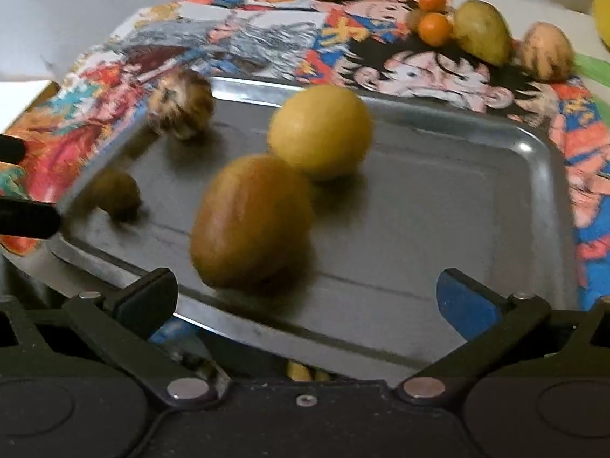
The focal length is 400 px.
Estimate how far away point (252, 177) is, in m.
0.18
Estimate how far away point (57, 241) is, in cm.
20.7
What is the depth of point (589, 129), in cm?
25.1
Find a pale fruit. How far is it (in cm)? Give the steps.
Pixel: (321, 130)
Edge pixels: (285, 102), (363, 158)
Size in pixels = √((363 - 285)² + (158 - 102)²) = 96 px
True size ≈ 5.6 cm
Distance from the camera = focal length · true size / size in pixels = 400 · 5.6 / 96 = 23.3 cm
